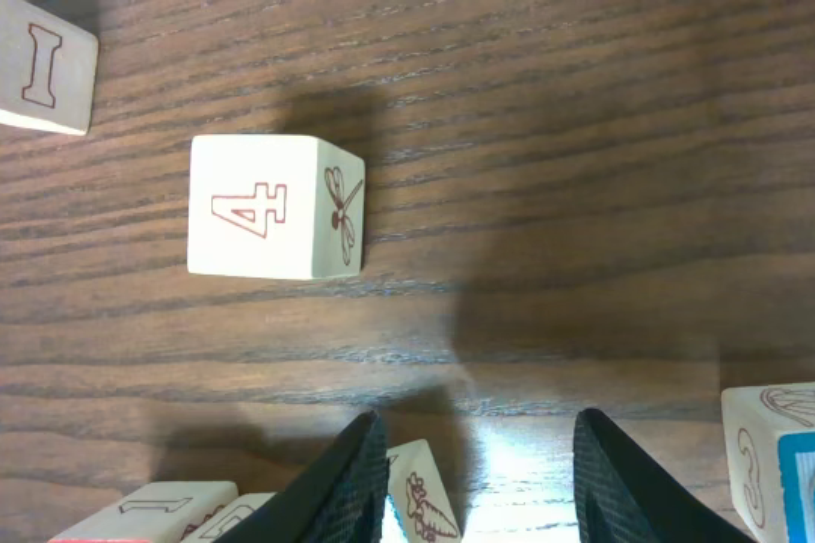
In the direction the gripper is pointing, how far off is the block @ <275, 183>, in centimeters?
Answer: Close to 2.9 cm.
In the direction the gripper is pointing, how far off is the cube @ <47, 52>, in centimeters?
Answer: Close to 7.1 cm.
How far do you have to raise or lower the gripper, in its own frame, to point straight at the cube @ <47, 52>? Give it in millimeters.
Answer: Move the gripper 70 mm up.
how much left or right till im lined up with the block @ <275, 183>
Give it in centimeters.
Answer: My estimate is 4.2 cm to the left.
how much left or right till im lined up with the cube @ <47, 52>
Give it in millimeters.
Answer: That's 115 mm to the left.
